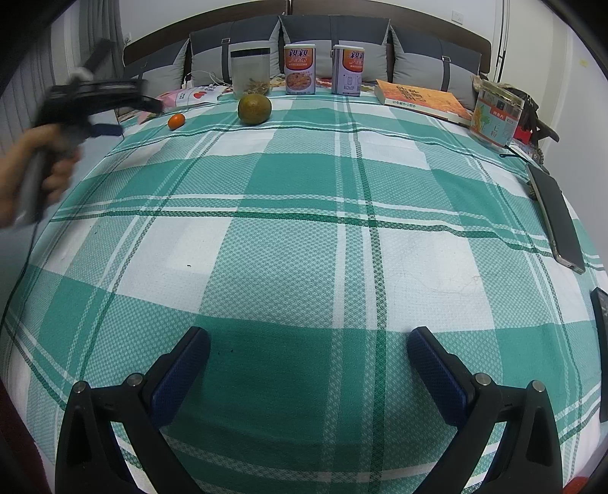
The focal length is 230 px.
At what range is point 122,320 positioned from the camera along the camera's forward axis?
0.362ft

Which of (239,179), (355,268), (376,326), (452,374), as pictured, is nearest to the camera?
(452,374)

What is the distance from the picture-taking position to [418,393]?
9.0 cm

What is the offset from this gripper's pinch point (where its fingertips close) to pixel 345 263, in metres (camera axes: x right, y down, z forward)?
(0.022, -0.035, 0.008)

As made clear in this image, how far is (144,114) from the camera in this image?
1.239 ft

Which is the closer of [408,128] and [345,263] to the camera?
[345,263]

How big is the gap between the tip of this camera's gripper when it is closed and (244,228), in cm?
7.9

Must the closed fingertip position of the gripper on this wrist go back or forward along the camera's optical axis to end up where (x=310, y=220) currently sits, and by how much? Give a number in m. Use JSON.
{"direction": "forward", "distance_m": 0.031}

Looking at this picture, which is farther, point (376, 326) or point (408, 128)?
point (408, 128)

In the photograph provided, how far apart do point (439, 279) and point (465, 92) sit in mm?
1406

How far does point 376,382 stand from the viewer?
95 millimetres

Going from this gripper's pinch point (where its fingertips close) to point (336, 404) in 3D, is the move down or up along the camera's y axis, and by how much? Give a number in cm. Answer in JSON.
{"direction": "down", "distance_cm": 2.7}

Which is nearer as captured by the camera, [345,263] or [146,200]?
[345,263]

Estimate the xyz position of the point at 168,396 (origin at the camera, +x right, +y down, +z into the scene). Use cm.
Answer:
(-4.9, 4.7, 6.1)

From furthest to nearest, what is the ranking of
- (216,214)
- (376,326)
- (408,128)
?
(408,128)
(216,214)
(376,326)

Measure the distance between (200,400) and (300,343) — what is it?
58 millimetres

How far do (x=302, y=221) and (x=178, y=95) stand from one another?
50.8 cm

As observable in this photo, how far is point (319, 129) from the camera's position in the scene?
0.865ft

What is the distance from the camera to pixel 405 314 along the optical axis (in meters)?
0.116

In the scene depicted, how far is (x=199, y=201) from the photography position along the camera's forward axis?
177 millimetres

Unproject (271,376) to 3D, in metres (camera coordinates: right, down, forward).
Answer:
(-0.016, 0.053, 0.098)

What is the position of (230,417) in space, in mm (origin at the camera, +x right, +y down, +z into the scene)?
(-35, 71, 84)

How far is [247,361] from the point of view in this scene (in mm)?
102

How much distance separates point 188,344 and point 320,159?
19.5cm

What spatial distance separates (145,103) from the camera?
0.558 feet

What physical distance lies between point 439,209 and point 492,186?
121 mm
